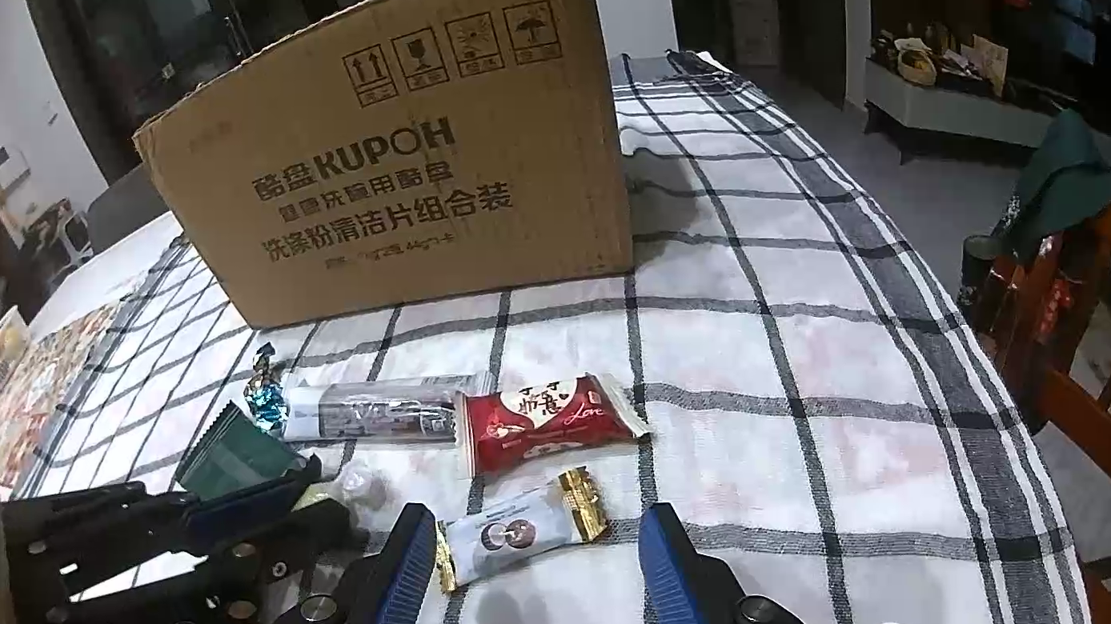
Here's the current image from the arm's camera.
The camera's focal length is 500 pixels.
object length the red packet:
0.063 metres
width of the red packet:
0.023 metres
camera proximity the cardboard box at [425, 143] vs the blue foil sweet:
the cardboard box
